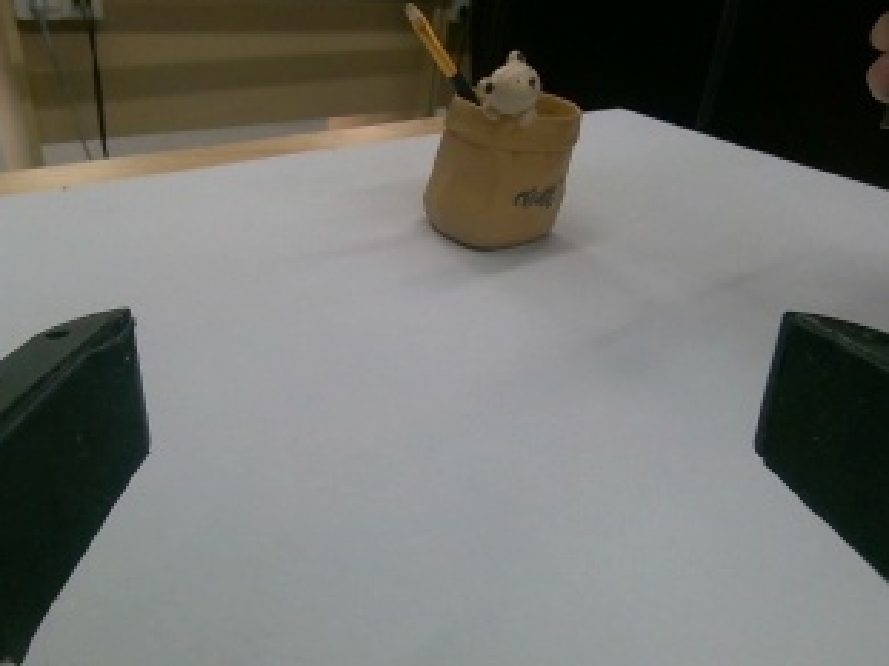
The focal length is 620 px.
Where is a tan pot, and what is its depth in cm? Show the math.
Position in the image: (498, 181)
Endpoints: (481, 246), (513, 118)
Apparent size = sqrt((513 - 481)**2 + (246 - 118)**2) = 132 px
Real size ~ 7.1 cm
Distance = focal length * real size / apparent size = 620 * 7.1 / 132 = 33.3 cm
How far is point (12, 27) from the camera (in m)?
1.303
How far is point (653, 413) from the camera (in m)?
0.253
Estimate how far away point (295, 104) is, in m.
1.802
